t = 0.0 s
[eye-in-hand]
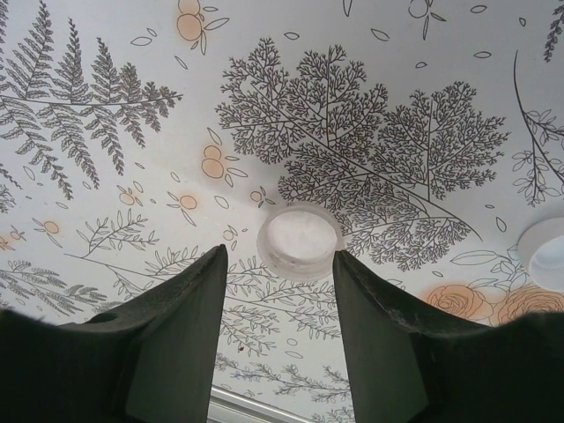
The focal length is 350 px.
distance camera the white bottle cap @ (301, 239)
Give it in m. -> 0.177
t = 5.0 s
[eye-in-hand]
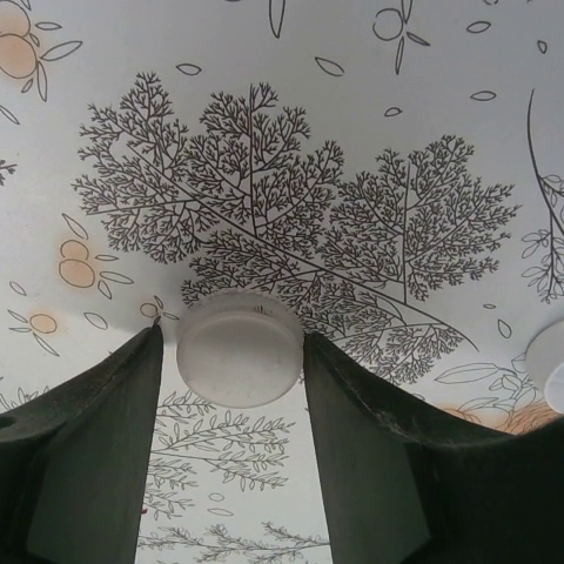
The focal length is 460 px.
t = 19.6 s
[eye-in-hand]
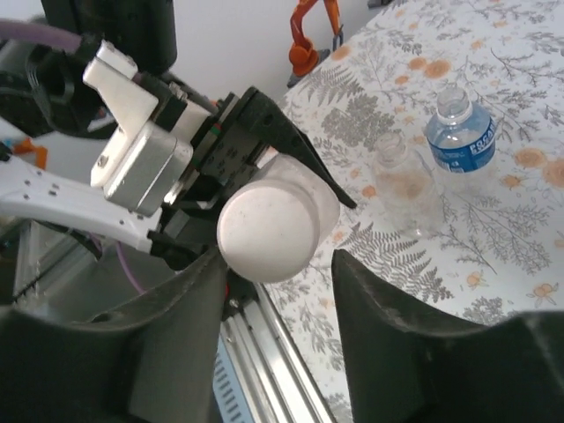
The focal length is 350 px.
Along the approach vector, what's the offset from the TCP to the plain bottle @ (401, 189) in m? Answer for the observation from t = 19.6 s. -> 0.172
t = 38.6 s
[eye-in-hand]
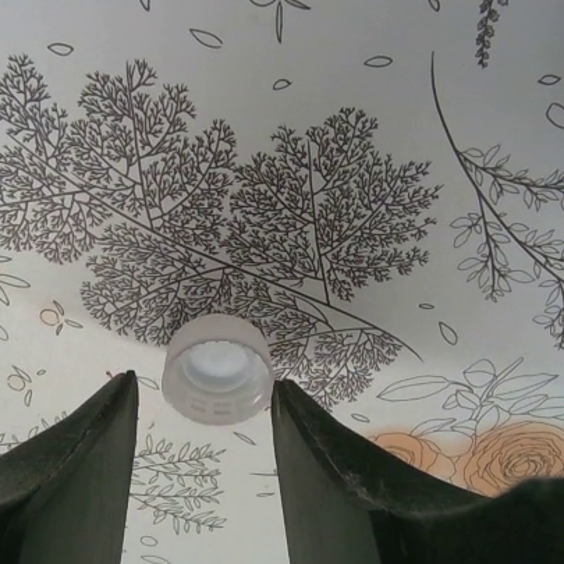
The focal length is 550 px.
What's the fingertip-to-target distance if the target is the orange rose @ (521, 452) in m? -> 0.105
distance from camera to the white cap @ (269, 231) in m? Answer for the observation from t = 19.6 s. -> 0.131
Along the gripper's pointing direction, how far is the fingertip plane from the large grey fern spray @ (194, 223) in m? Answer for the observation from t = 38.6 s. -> 0.028
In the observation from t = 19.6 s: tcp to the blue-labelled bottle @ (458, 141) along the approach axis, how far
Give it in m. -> 0.193
